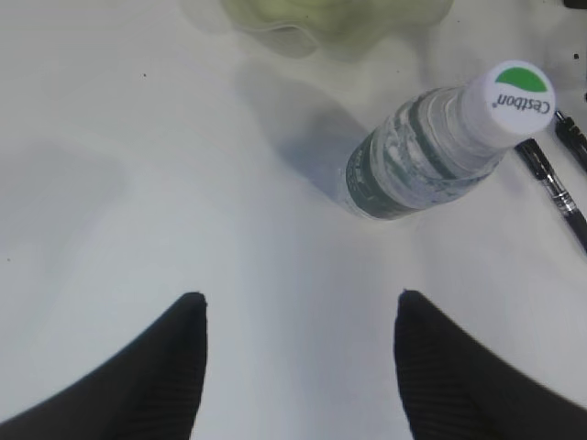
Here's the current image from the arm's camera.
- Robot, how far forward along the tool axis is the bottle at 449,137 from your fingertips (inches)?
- 3.7 in in the pointing direction.
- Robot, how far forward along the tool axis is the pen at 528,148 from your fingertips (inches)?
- 9.9 in in the pointing direction.
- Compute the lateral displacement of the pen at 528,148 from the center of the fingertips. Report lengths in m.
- 0.181 m right, approximately.
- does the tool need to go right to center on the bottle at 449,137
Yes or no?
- yes
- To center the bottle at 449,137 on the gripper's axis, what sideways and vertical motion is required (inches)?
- It's 2.5 in right and 1.2 in up in the gripper's frame.
